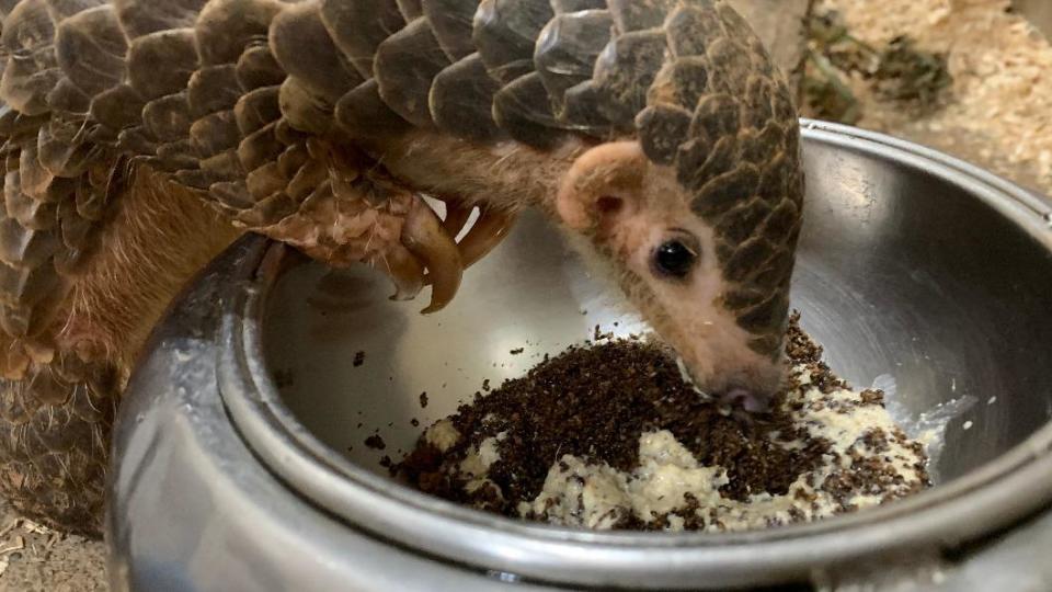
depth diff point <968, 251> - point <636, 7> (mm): 93
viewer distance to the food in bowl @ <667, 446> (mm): 453
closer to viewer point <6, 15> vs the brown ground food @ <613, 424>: point <6, 15>
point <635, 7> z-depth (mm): 350
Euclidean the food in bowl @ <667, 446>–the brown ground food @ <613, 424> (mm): 20
